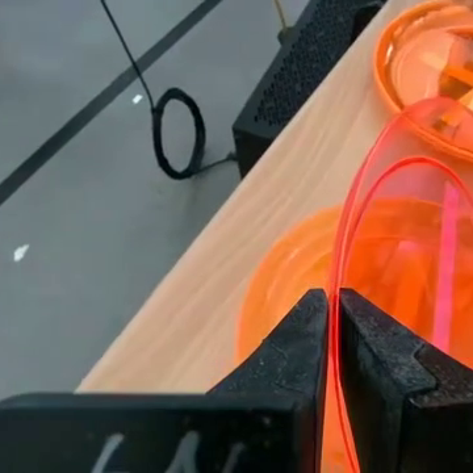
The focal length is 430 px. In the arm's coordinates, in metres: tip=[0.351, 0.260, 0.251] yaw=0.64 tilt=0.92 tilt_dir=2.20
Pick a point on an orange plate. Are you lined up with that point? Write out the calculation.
Orange plate: at (280, 289)
Going straight down, the gripper lands at: (318, 400)
Offset right in the picture: about -0.017 m
Offset up in the picture: about 0.051 m
Picture right, in the arm's axes = (cos(yaw), sin(yaw)) = (cos(0.64), sin(0.64)) = (0.802, 0.597)
Picture up, in the arm's axes = (-sin(yaw), cos(yaw)) = (-0.597, 0.802)
Move = offset right * picture right + offset up * picture up = -0.017 * (0.802, 0.597) + 0.051 * (-0.597, 0.802) = (-0.044, 0.031) m
New position = tip + move = (0.351, 0.260) + (-0.044, 0.031) = (0.307, 0.291) m
Length of the move = sqrt((-0.044)^2 + 0.031^2) = 0.054 m
Lined up (within 0.02 m)? 0.054 >= 0.02, so no
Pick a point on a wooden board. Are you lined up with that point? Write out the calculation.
Wooden board: at (264, 171)
Going straight down, the gripper lands at: (318, 400)
Offset right in the picture: about -0.028 m
Offset up in the picture: about 0.132 m
Picture right, in the arm's axes = (cos(yaw), sin(yaw)) = (cos(0.64), sin(0.64)) = (0.802, 0.597)
Picture up, in the arm's axes = (-sin(yaw), cos(yaw)) = (-0.597, 0.802)
Move = offset right * picture right + offset up * picture up = -0.028 * (0.802, 0.597) + 0.132 * (-0.597, 0.802) = (-0.101, 0.089) m
New position = tip + move = (0.351, 0.260) + (-0.101, 0.089) = (0.250, 0.349) m
Length of the move = sqrt((-0.101)^2 + 0.089^2) = 0.135 m
Lined up (within 0.02 m)? 0.135 >= 0.02, so no
